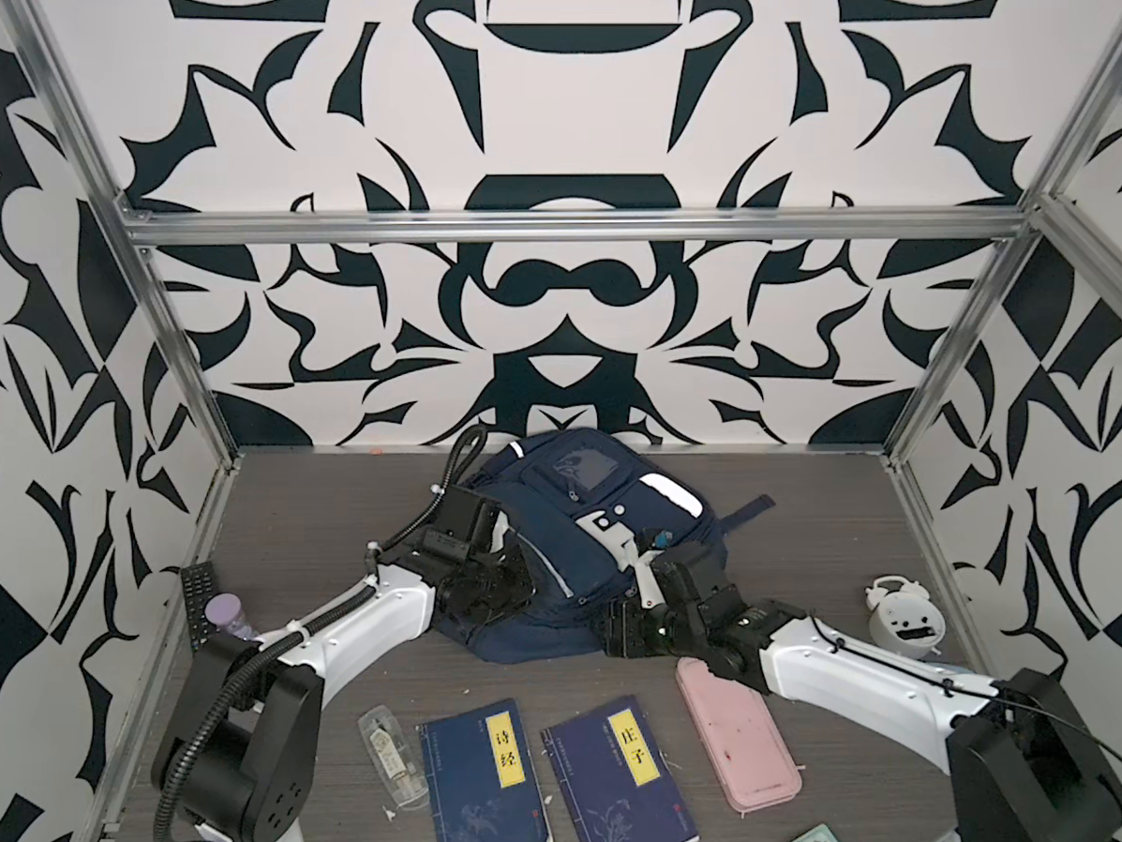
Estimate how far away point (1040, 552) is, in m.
0.949
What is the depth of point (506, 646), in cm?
91.9
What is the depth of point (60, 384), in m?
0.853
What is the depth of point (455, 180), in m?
0.925
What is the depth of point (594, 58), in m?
0.816
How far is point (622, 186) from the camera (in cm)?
93.8
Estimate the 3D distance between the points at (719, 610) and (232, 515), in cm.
85.5
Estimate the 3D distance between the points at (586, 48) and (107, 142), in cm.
59.9
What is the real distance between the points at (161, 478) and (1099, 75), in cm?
132.4
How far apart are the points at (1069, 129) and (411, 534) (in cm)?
92.6
